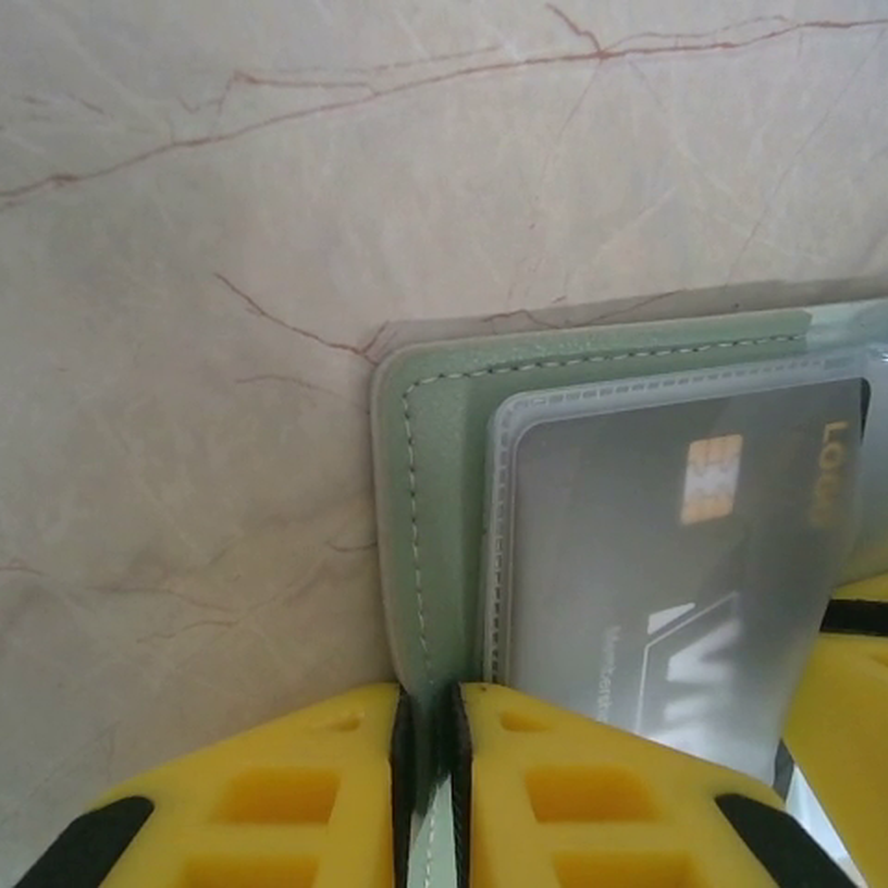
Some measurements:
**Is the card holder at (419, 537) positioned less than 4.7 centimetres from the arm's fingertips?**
yes

